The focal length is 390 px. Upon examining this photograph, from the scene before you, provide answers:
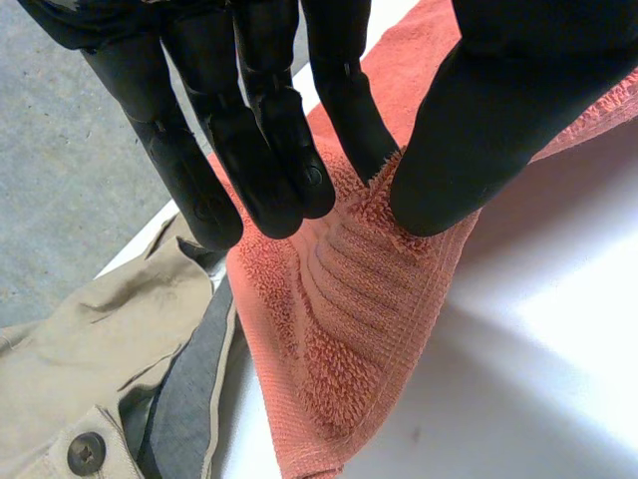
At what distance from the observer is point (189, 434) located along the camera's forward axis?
201 mm

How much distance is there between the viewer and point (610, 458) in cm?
12.0

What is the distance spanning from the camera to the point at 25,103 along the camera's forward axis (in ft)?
1.739

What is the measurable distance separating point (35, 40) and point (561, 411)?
687 millimetres

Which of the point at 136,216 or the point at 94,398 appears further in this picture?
the point at 136,216

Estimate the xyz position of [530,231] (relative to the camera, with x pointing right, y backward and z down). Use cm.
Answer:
(9.9, -18.3, -0.6)

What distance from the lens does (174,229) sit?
0.396m

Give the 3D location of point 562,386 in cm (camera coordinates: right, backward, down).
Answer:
(8.6, -13.8, 5.1)

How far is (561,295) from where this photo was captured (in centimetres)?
15.7

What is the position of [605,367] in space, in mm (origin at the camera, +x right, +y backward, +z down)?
(99, -135, 43)

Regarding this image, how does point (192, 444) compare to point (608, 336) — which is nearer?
point (608, 336)

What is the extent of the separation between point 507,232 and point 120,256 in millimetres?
591

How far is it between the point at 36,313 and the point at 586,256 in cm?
71.1

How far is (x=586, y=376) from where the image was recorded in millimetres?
136

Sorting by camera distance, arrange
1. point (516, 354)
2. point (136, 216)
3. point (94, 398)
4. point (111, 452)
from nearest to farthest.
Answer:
point (516, 354)
point (111, 452)
point (94, 398)
point (136, 216)

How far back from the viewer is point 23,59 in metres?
0.518

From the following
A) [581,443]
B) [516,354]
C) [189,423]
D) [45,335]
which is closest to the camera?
[581,443]

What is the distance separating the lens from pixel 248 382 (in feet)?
0.746

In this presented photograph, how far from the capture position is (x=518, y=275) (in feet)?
0.567

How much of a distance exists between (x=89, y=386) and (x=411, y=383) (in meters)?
0.241

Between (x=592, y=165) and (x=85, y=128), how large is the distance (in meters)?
0.626

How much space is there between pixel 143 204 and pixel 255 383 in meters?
0.504
